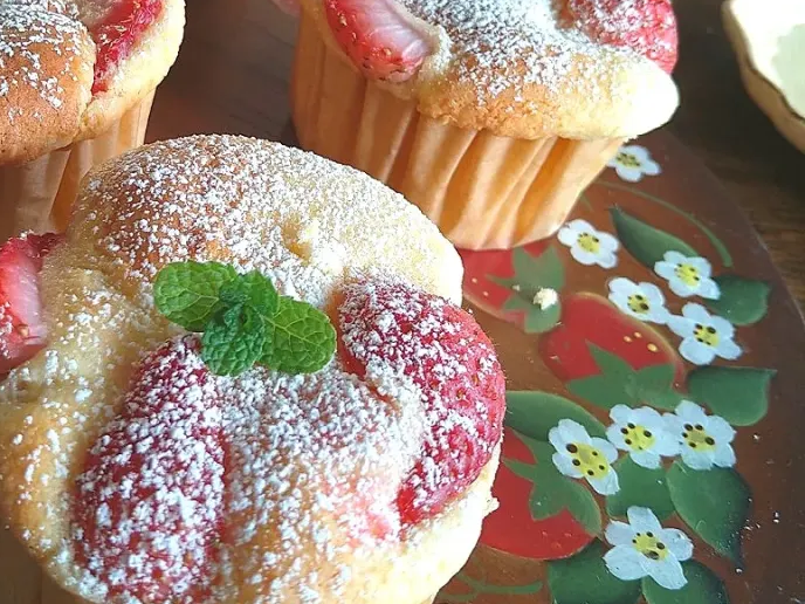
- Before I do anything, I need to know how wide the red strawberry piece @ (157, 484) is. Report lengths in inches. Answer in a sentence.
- The true width of the red strawberry piece @ (157, 484) is 0.7 inches.
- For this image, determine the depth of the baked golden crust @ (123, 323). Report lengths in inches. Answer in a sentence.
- Seen from the camera, the baked golden crust @ (123, 323) lies at a depth of 9.2 inches.
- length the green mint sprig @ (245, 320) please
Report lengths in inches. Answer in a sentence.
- The estimated length of the green mint sprig @ (245, 320) is 1.0 inches.
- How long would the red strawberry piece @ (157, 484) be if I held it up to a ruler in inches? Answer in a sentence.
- The longest visible dimension of the red strawberry piece @ (157, 484) is 1.4 inches.
